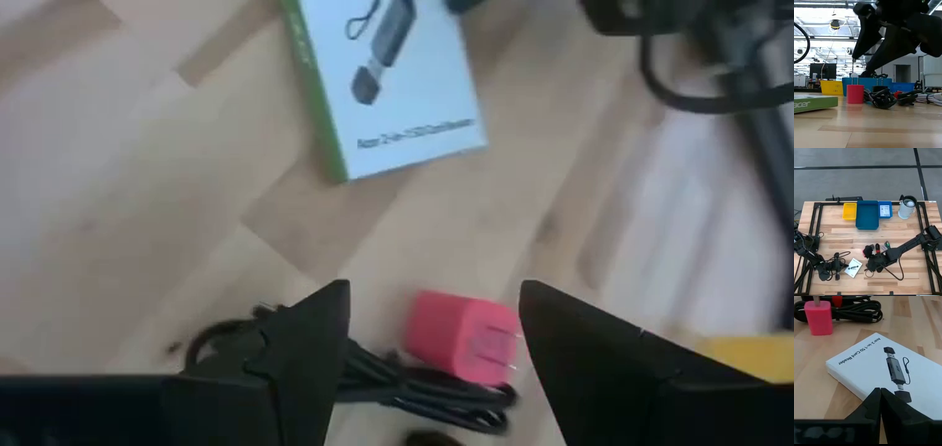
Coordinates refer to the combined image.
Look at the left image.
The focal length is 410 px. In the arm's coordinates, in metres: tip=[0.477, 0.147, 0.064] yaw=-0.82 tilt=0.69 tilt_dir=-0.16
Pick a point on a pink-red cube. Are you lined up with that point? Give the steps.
Pink-red cube: at (462, 336)
Going straight down, the gripper lands at: (330, 274)
Offset right in the picture ≈ 0.043 m
Offset up in the picture ≈ -0.025 m
Picture right, in the arm's axes = (cos(yaw), sin(yaw)) = (cos(-0.82), sin(-0.82)) = (0.682, -0.731)
Picture up, in the arm's axes = (-sin(yaw), cos(yaw)) = (0.731, 0.682)
Move = offset right · picture right + offset up · picture up = 0.043 · (0.682, -0.731) + (-0.025) · (0.731, 0.682) = (0.011, -0.048) m
New position = tip + move = (0.477, 0.147) + (0.011, -0.048) = (0.488, 0.099) m
Distance to move = √(0.011² + (-0.048)²) = 0.049 m
Lined up (within 0.02 m)? 0.049 ≥ 0.02, so no
